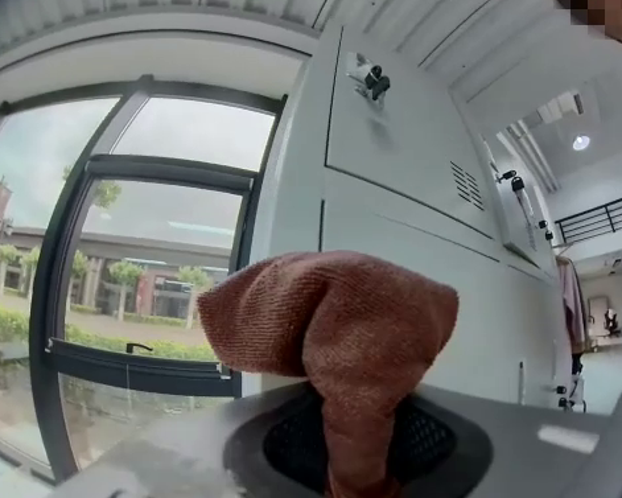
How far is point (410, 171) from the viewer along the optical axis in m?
0.169

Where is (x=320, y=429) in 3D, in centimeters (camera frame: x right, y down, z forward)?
(0.1, 8.0, 6.8)

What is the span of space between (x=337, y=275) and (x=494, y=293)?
0.740 ft

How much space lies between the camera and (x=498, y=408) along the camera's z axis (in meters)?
0.034

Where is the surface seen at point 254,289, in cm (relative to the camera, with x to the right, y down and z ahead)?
(-2.3, 1.6, 8.0)

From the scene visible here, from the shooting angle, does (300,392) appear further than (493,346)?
No

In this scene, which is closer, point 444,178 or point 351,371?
point 351,371

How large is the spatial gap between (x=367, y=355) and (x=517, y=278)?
322mm

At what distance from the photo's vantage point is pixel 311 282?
6.8 centimetres

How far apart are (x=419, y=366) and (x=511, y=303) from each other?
0.258m

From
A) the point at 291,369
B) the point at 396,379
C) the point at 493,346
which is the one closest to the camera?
the point at 396,379

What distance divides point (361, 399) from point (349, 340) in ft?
0.073

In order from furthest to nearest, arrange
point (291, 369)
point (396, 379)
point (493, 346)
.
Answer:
point (493, 346)
point (291, 369)
point (396, 379)

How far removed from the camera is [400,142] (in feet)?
0.593

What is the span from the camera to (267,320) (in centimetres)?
7.4

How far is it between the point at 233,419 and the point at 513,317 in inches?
12.42

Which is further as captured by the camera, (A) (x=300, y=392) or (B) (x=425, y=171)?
(B) (x=425, y=171)

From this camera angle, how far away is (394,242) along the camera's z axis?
0.136m

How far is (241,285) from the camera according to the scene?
0.276 feet

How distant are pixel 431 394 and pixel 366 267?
0.194 feet

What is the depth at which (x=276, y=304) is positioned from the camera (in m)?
0.073

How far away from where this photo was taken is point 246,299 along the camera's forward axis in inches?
3.23

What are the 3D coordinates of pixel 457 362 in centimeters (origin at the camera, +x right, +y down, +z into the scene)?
(12.0, 9.4, 12.1)
